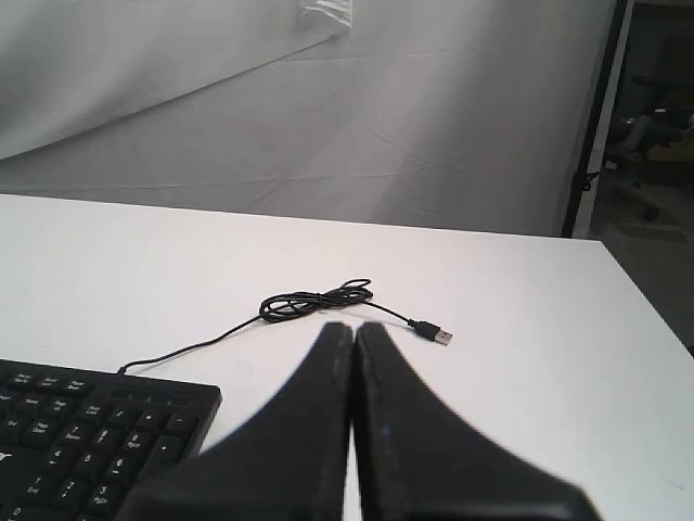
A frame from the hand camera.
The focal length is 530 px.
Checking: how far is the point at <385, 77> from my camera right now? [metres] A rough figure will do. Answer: 1.05m
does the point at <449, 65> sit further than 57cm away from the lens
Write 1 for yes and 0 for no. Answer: 1
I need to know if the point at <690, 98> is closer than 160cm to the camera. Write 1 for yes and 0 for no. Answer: 0
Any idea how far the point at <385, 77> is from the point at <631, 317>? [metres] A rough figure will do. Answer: 0.68m
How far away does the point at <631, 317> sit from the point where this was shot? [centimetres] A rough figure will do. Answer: 54cm
